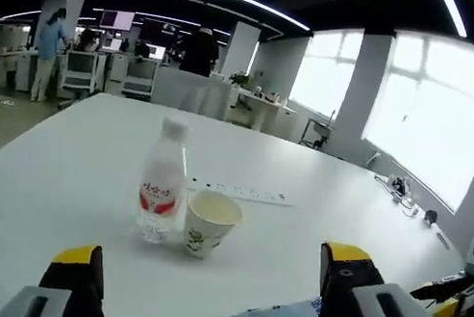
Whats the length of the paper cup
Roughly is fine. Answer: 3 inches
